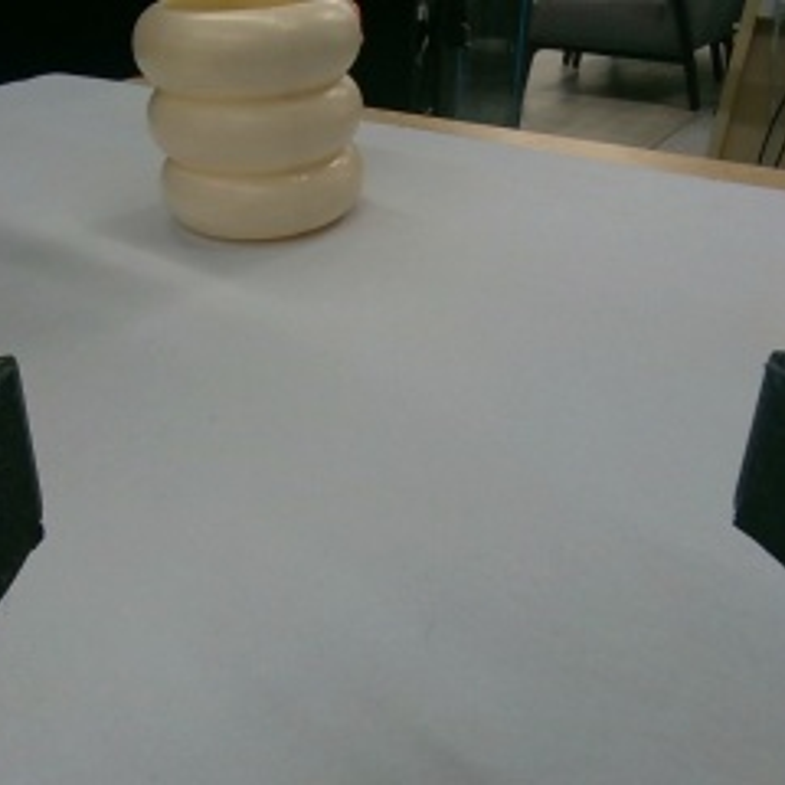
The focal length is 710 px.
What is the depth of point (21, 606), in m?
0.17
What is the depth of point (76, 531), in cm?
19.3
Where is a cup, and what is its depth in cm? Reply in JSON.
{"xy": [256, 112], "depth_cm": 30.5}
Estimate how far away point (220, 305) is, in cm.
29.3
